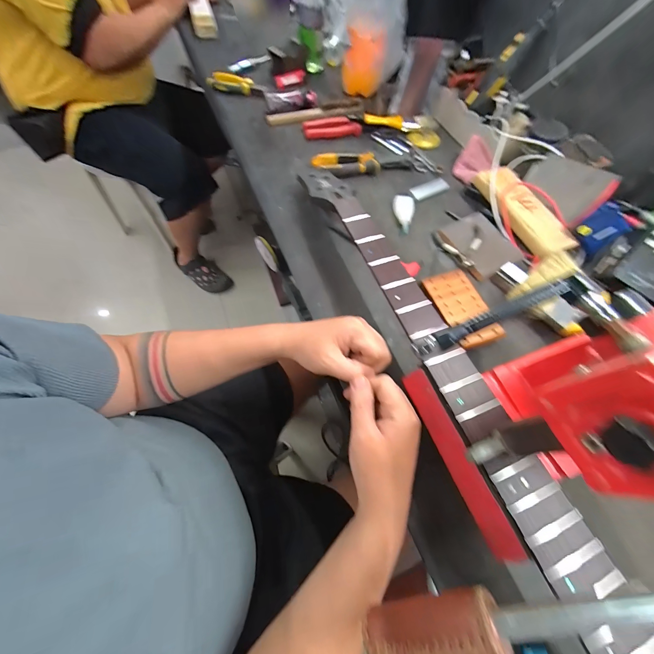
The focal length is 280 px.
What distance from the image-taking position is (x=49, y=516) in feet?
0.627

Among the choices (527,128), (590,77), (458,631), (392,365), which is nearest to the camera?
(458,631)

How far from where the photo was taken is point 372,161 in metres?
0.577

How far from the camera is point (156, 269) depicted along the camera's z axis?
1729 mm

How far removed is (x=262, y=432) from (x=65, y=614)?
1.108ft

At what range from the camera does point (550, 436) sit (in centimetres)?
22.6

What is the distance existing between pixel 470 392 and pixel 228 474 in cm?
35.9

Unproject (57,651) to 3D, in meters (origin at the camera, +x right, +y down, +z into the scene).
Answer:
(-0.152, 0.183, 0.160)

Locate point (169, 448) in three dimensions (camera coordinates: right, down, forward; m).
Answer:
(-0.187, 0.144, 0.335)

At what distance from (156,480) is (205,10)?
52.46 inches

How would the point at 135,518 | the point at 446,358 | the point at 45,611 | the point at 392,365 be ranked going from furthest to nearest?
the point at 392,365
the point at 446,358
the point at 135,518
the point at 45,611

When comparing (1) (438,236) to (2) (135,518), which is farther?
(1) (438,236)

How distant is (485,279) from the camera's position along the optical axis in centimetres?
46.7

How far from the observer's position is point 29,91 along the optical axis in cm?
80.6

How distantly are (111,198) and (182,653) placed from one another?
5.249ft

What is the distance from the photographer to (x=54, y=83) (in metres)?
0.799

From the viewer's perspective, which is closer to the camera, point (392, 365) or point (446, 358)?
point (446, 358)

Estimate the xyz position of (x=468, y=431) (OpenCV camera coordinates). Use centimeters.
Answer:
(13.9, 10.3, 27.9)

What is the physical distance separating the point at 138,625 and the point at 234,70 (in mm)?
1059

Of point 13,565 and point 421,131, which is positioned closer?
point 13,565

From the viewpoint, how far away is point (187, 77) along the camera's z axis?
1.703m

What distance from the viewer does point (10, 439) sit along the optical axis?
0.627 ft

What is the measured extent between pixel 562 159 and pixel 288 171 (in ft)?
1.658
